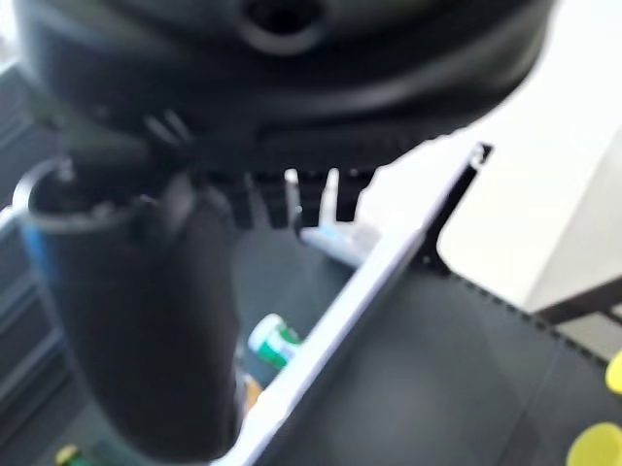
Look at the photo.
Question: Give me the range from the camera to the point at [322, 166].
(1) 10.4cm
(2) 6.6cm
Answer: 2

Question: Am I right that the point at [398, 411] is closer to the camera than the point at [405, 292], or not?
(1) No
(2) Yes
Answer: 2

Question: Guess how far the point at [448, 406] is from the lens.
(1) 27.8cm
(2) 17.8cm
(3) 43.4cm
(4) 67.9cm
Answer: 3

